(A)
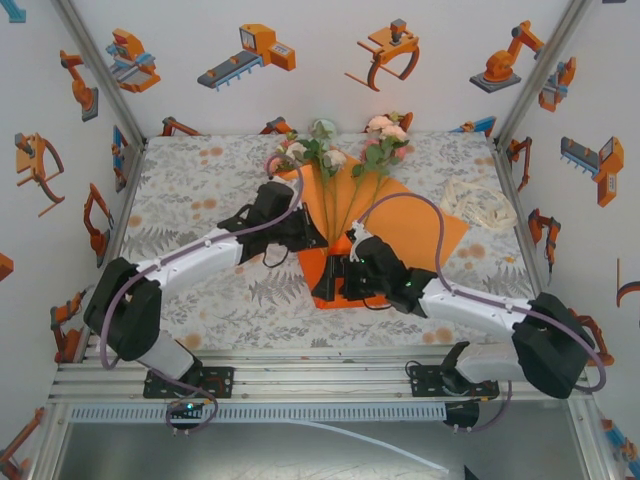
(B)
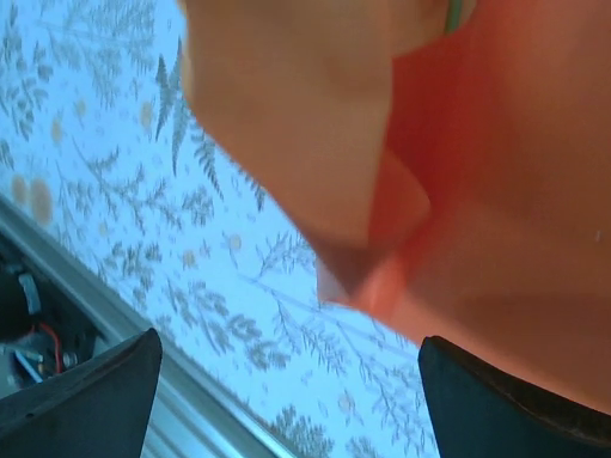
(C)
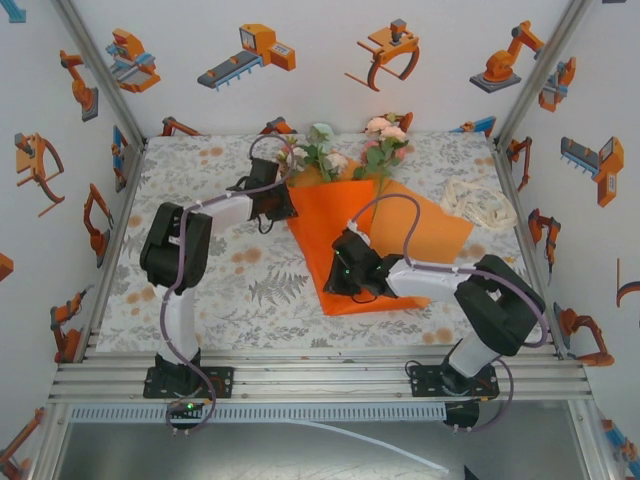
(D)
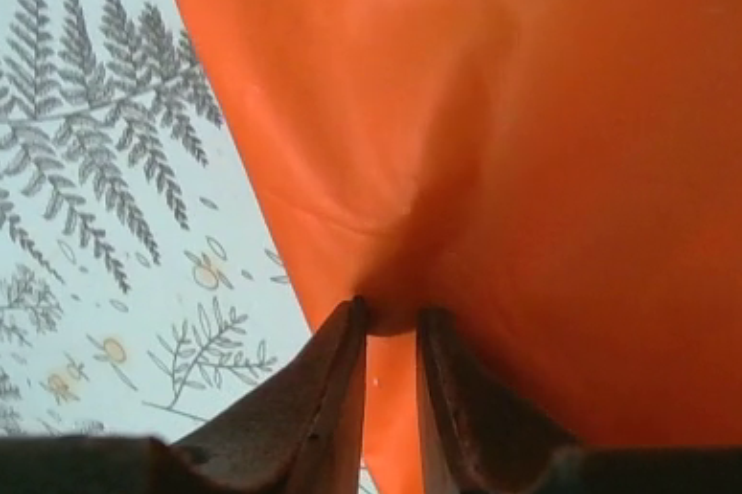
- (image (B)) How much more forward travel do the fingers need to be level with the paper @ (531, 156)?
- 6.3 cm
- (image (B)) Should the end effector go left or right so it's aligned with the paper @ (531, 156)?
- Right
